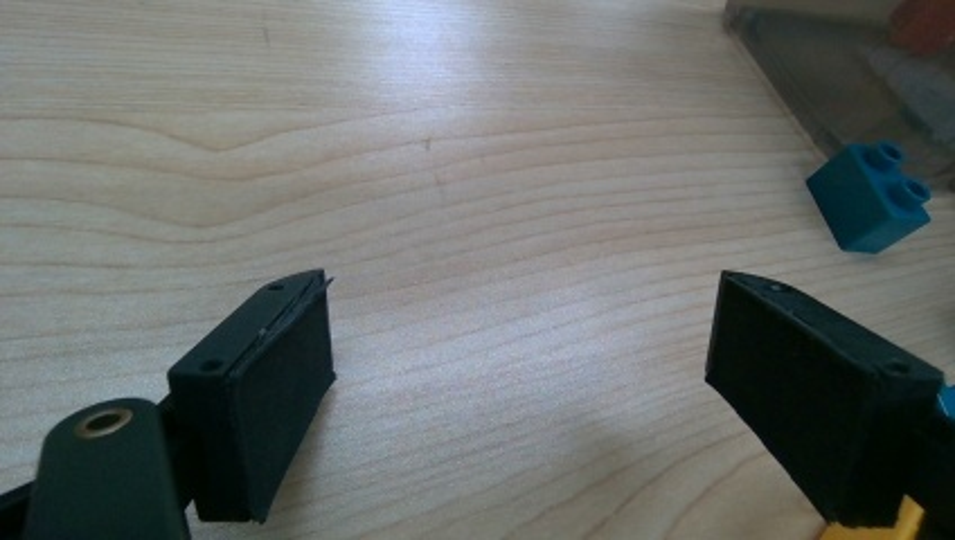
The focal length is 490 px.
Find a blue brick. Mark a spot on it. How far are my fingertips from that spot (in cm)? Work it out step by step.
Where the fingertips would meet: at (522, 297), depth ≈ 11.2 cm
Blue brick: at (870, 199), depth ≈ 15.5 cm
Ahead = object depth − fingertip depth = 15.5 − 11.2 = 4.3 cm
Right of the fingertips ≈ 11.6 cm
Down from the fingertips ≈ -2.9 cm
Straight-line distance = √(ahead² + right² + down²) = √(4.3² + 11.6² + (-2.9)²) = 12.7 cm
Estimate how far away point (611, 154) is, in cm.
16.2
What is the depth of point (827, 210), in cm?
16.9
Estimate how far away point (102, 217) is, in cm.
11.1
